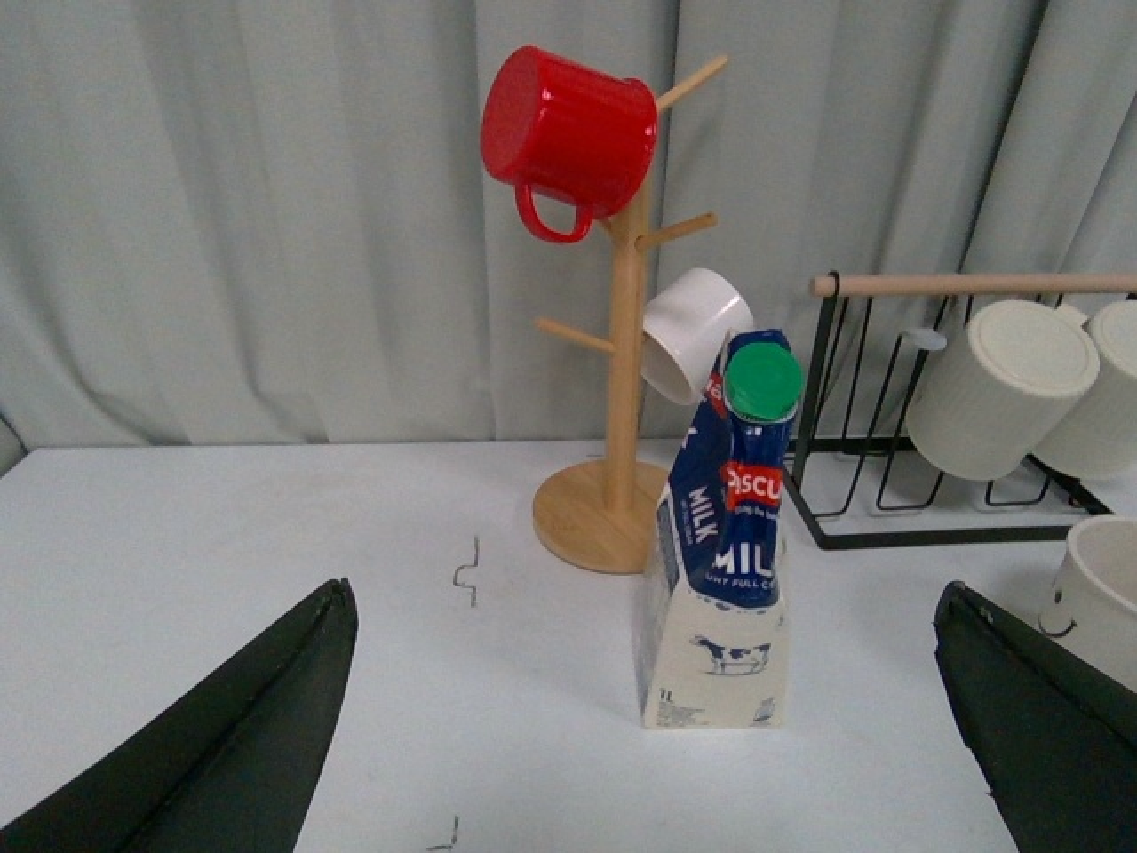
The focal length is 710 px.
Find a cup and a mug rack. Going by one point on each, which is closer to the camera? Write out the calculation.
Cup: at (565, 128), depth ≈ 33.6 cm
Mug rack: at (855, 489), depth ≈ 55.9 cm
Comparison: 33.6 < 55.9
Closer to the camera: cup
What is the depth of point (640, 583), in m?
0.475
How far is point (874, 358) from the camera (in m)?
0.554
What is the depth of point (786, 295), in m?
0.536
